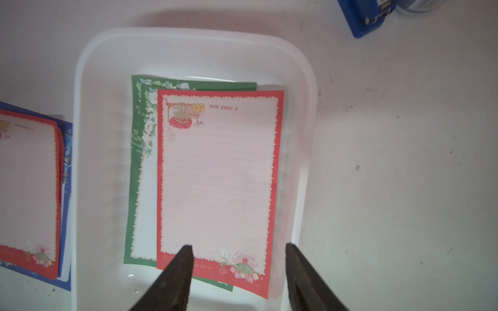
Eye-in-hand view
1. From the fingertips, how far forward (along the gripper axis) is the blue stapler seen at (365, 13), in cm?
17.6
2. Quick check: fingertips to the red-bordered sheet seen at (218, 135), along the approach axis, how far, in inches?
6.6
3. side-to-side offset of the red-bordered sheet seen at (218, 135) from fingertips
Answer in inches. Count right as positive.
-1.3
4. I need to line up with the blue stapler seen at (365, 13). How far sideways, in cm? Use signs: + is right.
13.7
